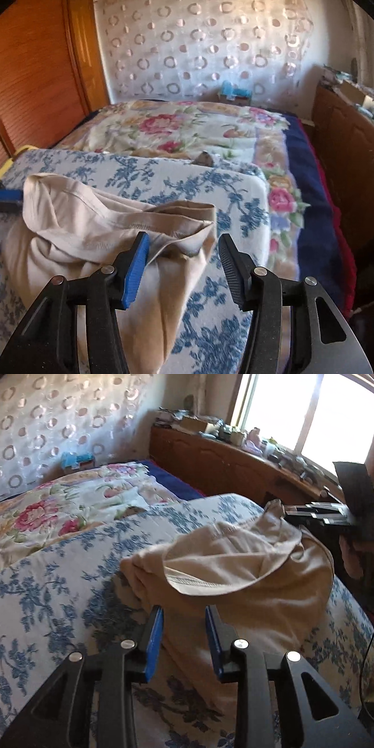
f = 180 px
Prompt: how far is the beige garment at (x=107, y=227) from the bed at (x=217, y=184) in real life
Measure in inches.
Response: approx 5.5 inches

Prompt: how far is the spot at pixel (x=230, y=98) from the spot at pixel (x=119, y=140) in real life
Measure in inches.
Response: approx 45.4 inches

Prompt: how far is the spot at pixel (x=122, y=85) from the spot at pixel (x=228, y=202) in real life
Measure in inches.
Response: approx 88.1 inches

